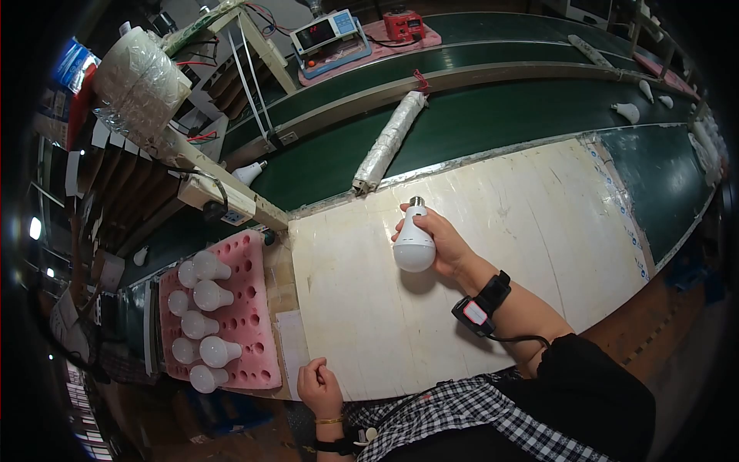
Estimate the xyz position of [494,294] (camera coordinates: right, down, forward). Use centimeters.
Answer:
(17.1, 9.2, 30.9)

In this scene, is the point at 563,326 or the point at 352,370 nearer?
the point at 563,326

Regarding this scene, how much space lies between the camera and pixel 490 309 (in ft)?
1.014

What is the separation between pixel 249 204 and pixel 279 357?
315 millimetres

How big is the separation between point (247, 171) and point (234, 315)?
0.381 metres

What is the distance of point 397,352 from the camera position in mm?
370

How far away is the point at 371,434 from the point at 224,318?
40.6cm

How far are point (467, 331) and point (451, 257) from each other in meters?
0.137

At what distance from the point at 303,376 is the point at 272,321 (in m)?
0.153

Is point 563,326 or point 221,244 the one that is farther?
point 221,244

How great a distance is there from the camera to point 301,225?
0.495 m

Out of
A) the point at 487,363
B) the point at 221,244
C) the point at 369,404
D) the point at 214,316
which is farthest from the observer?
the point at 221,244

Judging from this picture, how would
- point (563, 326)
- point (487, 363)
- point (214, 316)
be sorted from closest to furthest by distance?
point (563, 326), point (487, 363), point (214, 316)

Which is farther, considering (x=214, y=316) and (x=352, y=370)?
(x=214, y=316)

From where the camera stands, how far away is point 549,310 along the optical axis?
275 mm

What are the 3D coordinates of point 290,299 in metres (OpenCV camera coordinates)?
(-0.181, 0.141, 0.451)

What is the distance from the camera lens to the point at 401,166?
49.7 cm

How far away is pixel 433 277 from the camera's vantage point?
0.398 m

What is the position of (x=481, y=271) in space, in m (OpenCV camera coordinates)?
(0.155, 0.059, 0.327)

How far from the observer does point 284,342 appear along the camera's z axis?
0.423 metres

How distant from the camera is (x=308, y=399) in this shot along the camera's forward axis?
1.068 ft

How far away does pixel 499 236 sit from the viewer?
15.41 inches

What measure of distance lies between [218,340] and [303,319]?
188 mm
